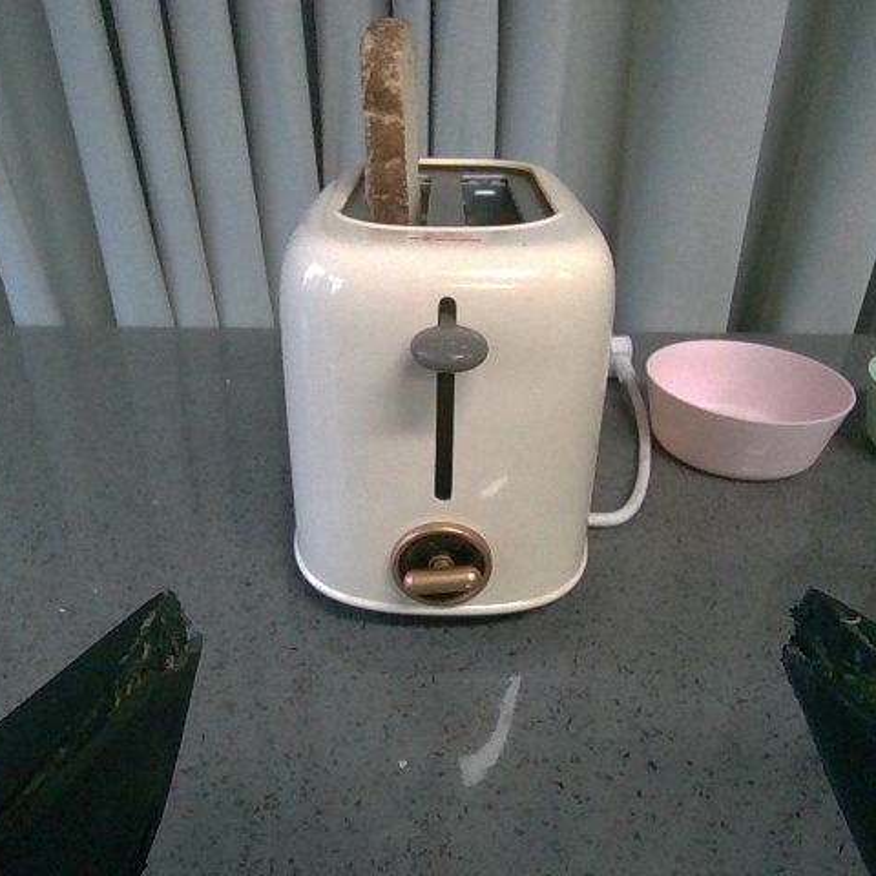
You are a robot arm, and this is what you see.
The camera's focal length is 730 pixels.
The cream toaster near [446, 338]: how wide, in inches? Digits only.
4.8
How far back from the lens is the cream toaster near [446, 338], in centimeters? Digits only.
22.7
